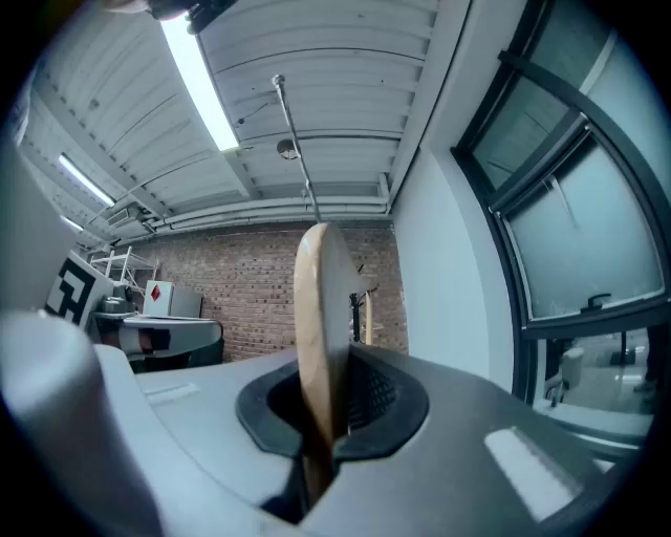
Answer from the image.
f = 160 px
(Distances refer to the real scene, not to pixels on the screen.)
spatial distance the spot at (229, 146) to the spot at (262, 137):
16.7 inches
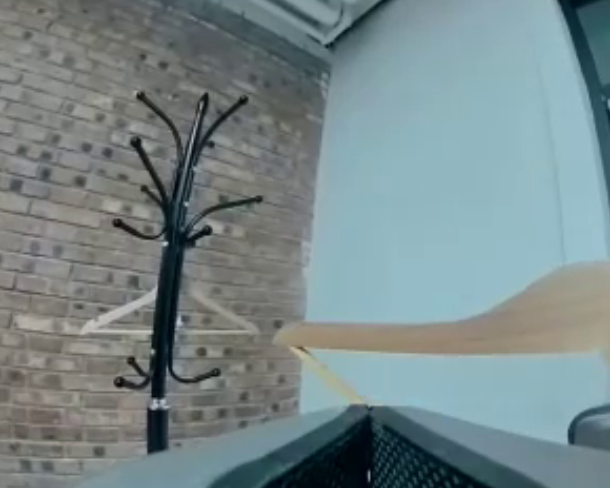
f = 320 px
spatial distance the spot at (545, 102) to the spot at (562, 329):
31.8 inches
